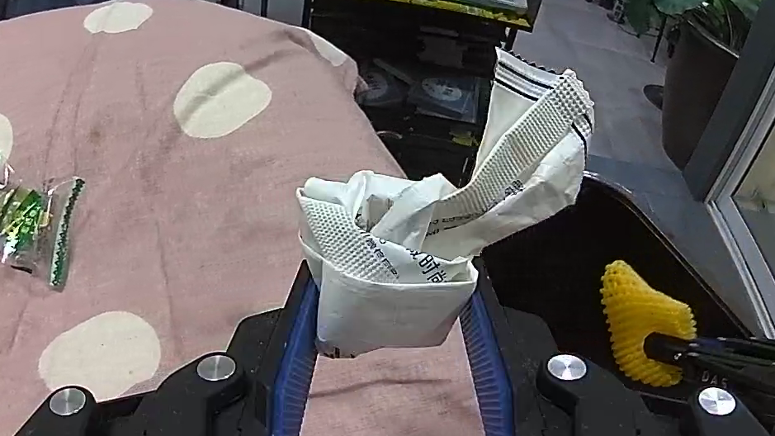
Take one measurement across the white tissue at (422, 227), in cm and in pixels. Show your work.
Actual size ~ 7.0 cm
Edge pixels: (319, 299), (592, 112)
Size in pixels = sqrt((592 - 319)**2 + (299 - 112)**2) = 331 px
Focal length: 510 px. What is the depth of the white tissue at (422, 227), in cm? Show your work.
Depth = focal length * actual size / size in pixels = 510 * 7.0 / 331 = 10.8 cm
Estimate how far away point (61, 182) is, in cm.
27.0
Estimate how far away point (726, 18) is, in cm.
185.4
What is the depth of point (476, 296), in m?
0.104
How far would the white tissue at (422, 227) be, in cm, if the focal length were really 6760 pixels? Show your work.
Depth = focal length * actual size / size in pixels = 6760 * 7.0 / 331 = 143.0 cm
